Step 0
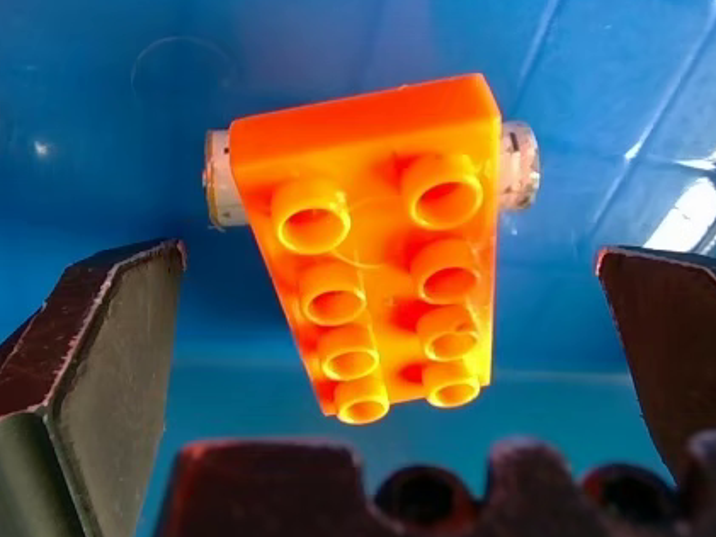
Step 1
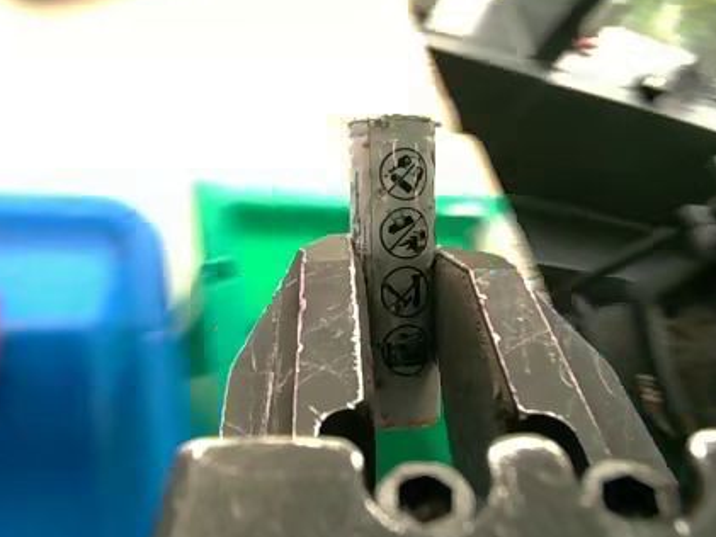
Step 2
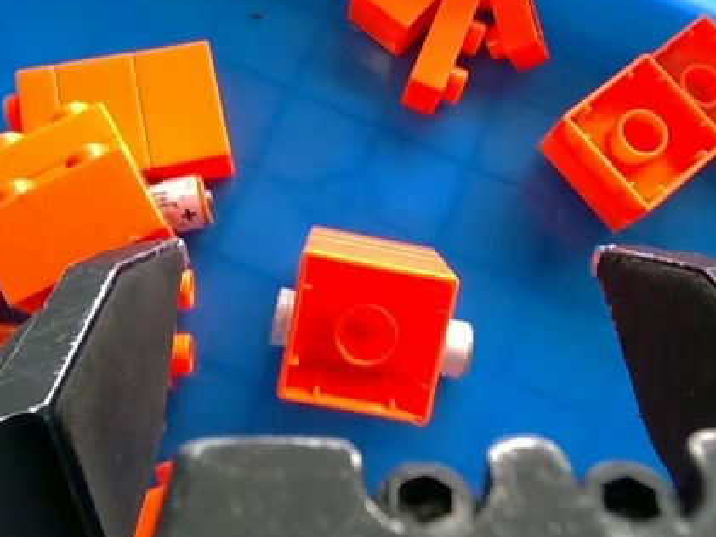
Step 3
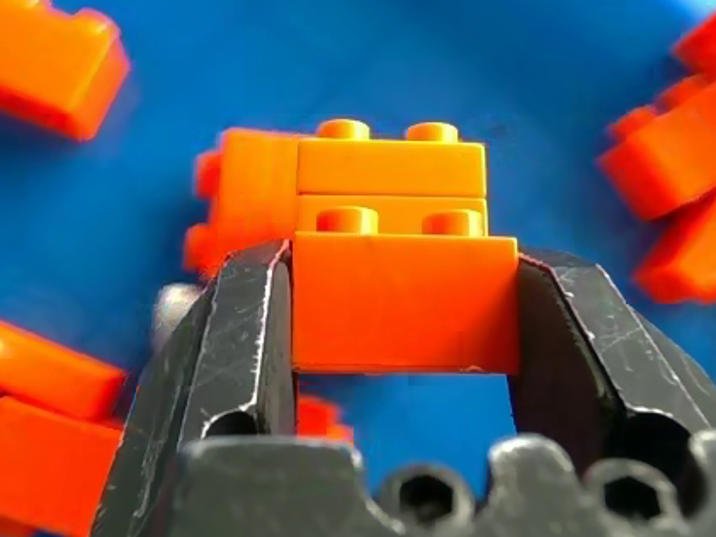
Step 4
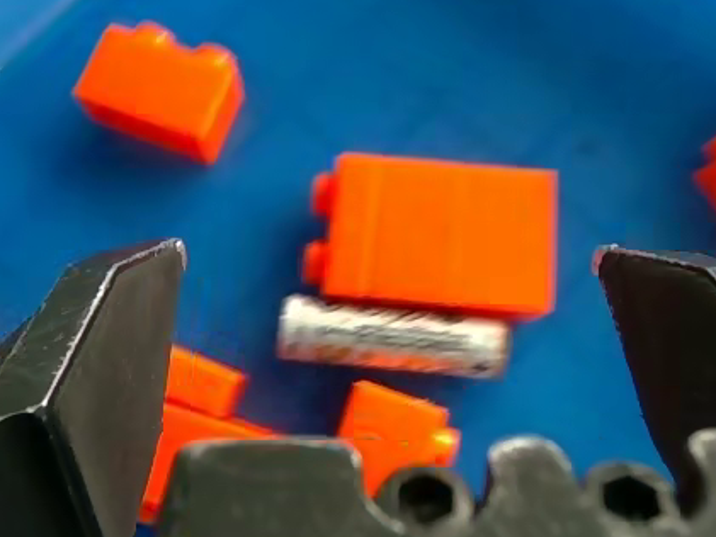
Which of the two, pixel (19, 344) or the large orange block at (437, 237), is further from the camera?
the large orange block at (437, 237)
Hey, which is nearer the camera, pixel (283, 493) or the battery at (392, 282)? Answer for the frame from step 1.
pixel (283, 493)
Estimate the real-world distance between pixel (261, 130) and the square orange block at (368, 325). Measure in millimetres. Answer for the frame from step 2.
66 mm
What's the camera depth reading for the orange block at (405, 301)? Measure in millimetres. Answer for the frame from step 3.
94 mm
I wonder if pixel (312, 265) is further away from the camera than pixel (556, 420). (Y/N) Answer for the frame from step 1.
Y
